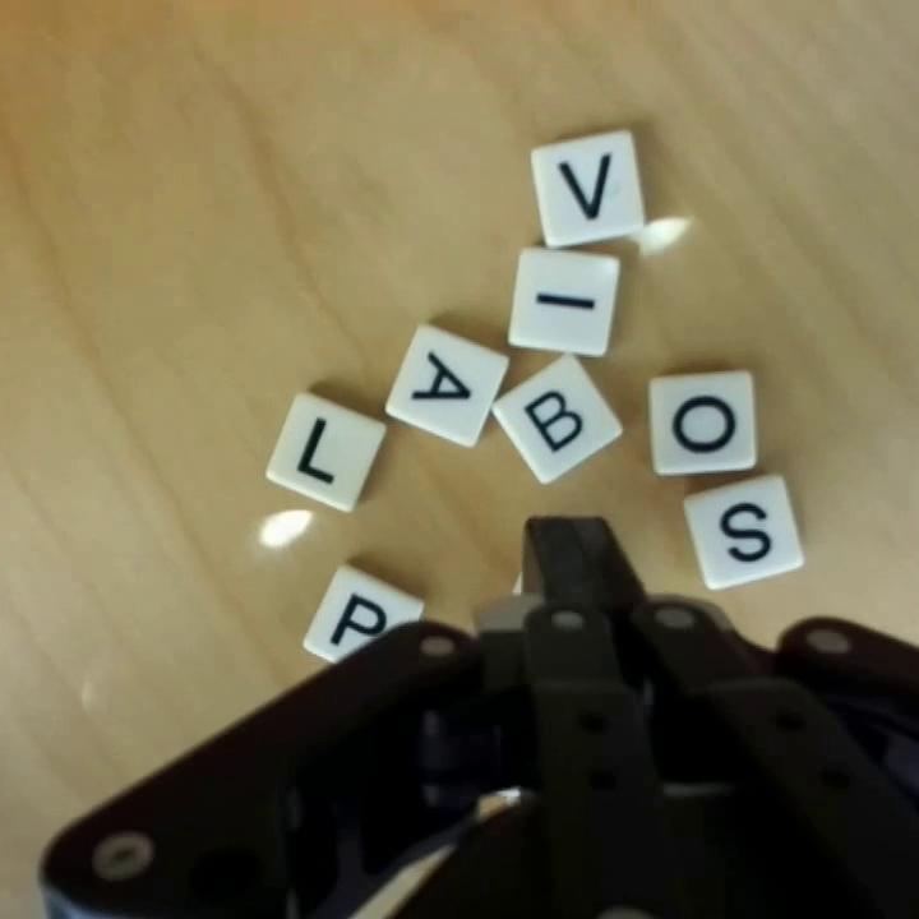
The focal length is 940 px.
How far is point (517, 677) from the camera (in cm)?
12.4
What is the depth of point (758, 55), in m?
0.174
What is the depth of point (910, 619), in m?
0.183
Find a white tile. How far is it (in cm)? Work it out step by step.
Pixel: (559, 423)
Edges: (515, 447), (598, 391)
Apparent span = sqrt((598 - 515)^2 + (447 - 391)^2) = 100 px
True span: about 1.9 cm
Depth = focal length * true span / apparent span = 940 * 1.9 / 100 = 17.9 cm
